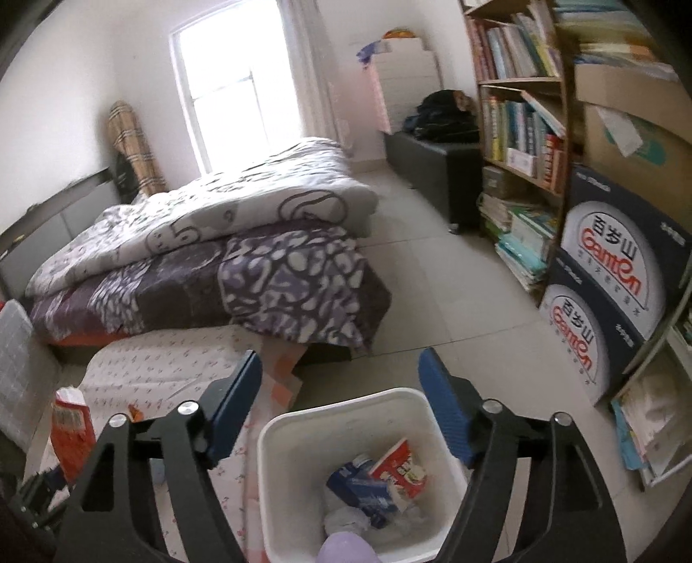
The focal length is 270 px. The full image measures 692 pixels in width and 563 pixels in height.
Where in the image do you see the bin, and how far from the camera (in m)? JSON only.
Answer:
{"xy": [281, 433], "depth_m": 0.311}

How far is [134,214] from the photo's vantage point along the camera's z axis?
1341 millimetres

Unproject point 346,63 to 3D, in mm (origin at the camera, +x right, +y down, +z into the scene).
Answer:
(47, -1887, 1661)

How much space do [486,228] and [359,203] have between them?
71.4cm

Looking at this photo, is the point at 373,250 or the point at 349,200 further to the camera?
the point at 373,250

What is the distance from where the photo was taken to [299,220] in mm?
565

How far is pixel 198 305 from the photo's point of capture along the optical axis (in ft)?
1.641

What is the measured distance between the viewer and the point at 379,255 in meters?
1.084

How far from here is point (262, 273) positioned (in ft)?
1.559

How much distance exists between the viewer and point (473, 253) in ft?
3.188

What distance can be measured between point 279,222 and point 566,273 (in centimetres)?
72.4

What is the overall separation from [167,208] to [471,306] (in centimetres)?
142.8

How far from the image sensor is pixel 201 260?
537 mm

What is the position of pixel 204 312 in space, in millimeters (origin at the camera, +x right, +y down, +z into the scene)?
(-285, 53, 506)

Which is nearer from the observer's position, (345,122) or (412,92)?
(412,92)

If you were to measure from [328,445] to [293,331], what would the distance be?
21.7cm

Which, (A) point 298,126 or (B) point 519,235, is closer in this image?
(B) point 519,235

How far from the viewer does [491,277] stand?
83.8 cm
